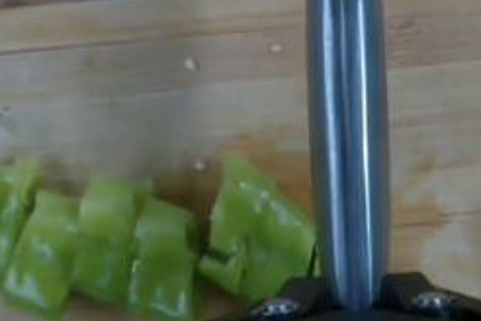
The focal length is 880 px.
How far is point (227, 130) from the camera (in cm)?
34.4
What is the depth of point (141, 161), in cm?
34.4
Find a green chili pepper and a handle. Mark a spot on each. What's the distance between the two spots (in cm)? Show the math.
Green chili pepper: at (40, 271), depth: about 32.2 cm
Handle: at (349, 145), depth: about 14.9 cm
Difference in the image plane: about 13.1 cm
Depth difference = 32.2 - 14.9 = 17.3 cm
Distance = sqrt(difference in the image plane^2 + depth difference^2) = sqrt(13.1^2 + 17.3^2) = 21.7 cm
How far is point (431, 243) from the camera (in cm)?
33.8
